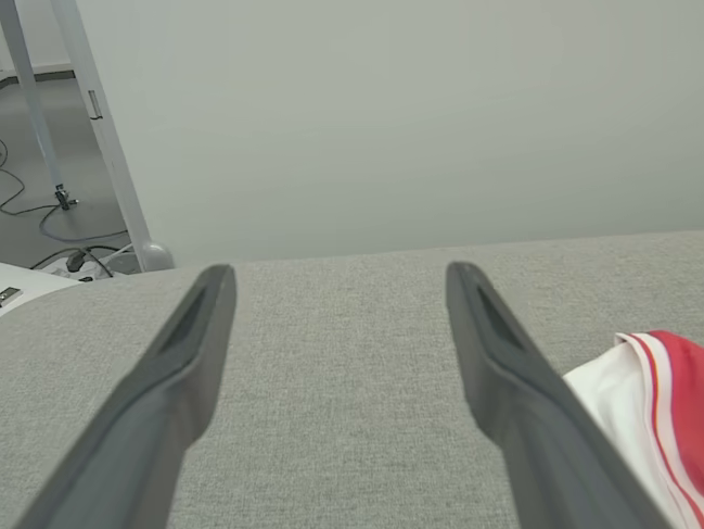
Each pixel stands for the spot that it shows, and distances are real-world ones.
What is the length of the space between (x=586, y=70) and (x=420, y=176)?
19.6 centimetres

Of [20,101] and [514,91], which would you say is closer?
[514,91]

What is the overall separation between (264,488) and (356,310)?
5.43 inches

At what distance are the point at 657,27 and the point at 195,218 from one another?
533 millimetres

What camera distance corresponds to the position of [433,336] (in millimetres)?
322

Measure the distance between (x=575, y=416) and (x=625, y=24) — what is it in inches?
21.77

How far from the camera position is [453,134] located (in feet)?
1.889

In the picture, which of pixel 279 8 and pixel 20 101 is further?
pixel 20 101

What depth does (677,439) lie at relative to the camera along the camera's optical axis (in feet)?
0.775

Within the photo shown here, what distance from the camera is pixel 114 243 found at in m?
1.134

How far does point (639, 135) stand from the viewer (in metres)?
0.572

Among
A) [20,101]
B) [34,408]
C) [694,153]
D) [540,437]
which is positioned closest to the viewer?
[540,437]

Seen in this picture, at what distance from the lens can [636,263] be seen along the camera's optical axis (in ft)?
1.216

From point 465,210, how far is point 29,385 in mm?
475

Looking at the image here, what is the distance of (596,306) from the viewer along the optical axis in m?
0.330

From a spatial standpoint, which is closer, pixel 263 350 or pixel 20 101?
pixel 263 350

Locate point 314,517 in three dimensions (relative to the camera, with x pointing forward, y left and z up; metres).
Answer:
(0.228, 0.016, -0.108)

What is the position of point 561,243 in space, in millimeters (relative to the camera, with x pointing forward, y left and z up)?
(410, -158, 16)

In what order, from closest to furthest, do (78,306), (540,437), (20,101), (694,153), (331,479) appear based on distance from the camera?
(540,437) < (331,479) < (78,306) < (694,153) < (20,101)

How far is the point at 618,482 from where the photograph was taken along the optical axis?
0.219 feet

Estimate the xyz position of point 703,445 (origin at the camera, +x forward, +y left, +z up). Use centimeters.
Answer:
(23.0, -14.7, -7.6)

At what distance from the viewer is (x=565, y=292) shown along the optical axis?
34.6 centimetres

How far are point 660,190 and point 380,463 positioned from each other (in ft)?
1.698
